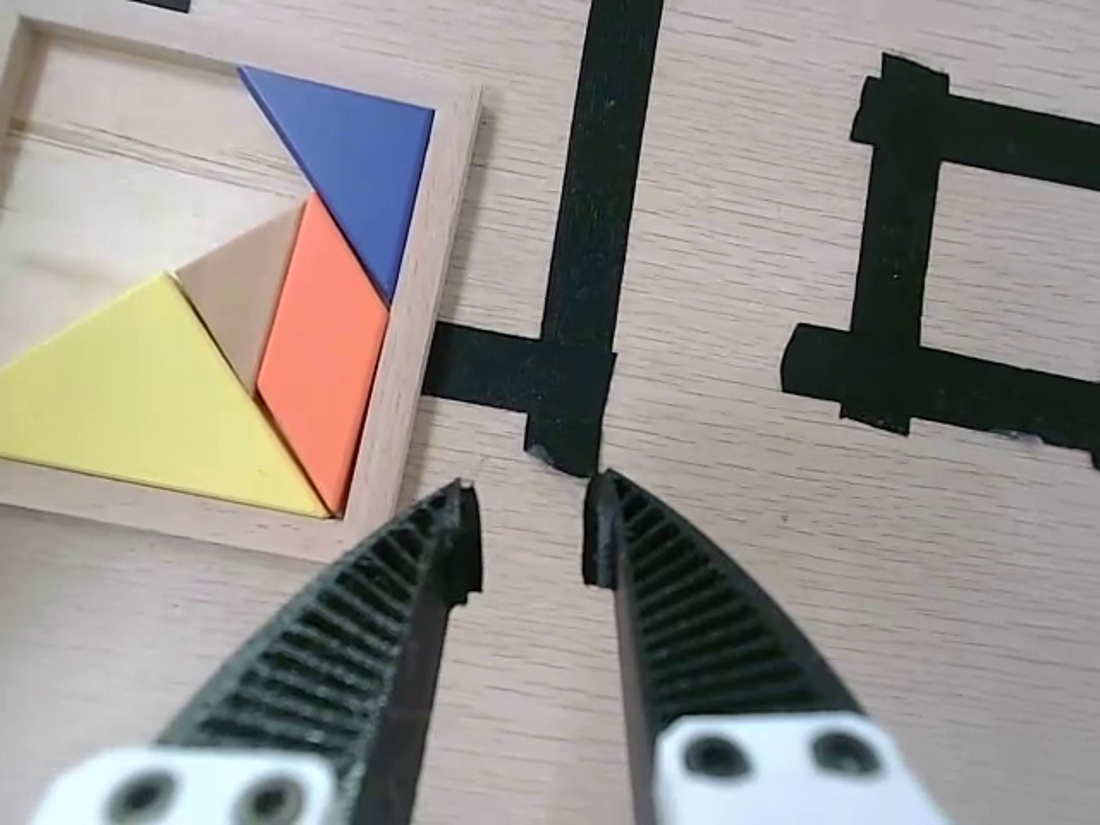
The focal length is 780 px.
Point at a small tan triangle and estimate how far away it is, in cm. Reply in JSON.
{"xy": [234, 284], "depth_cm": 18.4}
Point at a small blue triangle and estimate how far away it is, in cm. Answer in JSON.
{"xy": [356, 145], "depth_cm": 19.0}
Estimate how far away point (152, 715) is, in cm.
18.2
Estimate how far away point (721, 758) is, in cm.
7.8
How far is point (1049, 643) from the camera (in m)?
0.20
